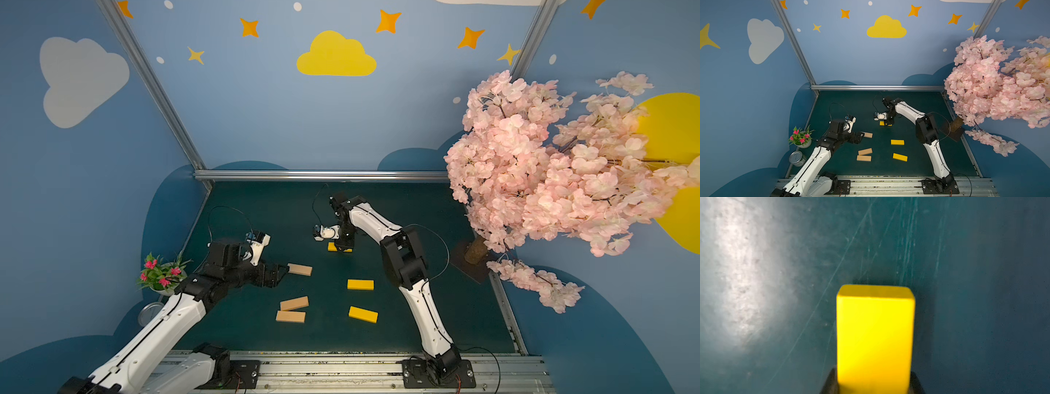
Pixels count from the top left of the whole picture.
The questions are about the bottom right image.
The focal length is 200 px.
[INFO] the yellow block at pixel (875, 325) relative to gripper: right 0 centimetres; up 4 centimetres; back 0 centimetres
